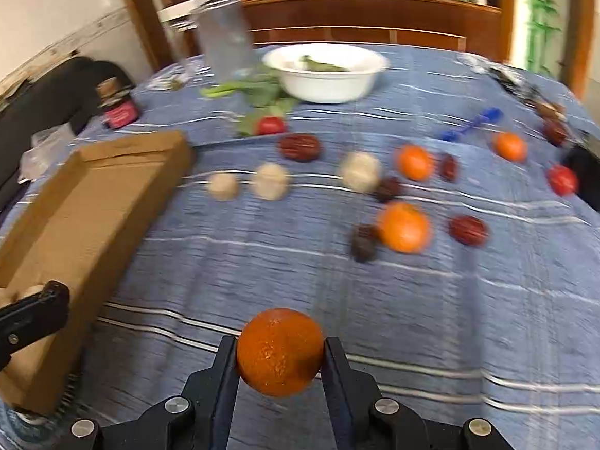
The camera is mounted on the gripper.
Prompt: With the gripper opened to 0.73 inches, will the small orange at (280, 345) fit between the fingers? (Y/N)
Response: N

